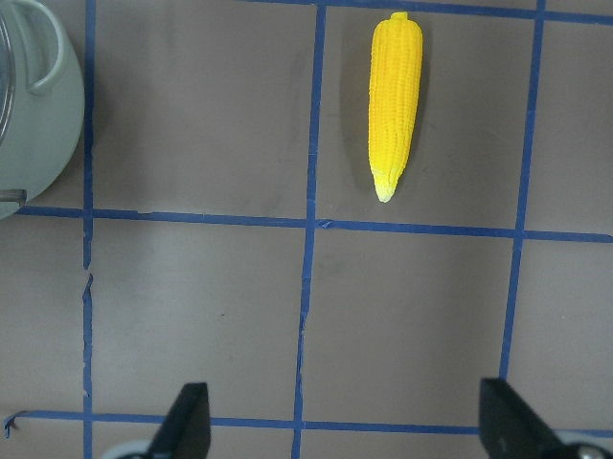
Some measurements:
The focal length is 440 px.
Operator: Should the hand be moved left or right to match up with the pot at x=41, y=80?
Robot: Left.
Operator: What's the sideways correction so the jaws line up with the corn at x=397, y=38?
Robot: 72 mm right.
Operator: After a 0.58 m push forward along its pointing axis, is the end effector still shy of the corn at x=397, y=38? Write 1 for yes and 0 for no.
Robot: 0
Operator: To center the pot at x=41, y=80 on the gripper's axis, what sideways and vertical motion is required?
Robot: 227 mm left, 157 mm up.
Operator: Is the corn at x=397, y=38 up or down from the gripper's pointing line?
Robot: Up.
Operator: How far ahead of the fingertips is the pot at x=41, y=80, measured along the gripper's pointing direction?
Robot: 208 mm.
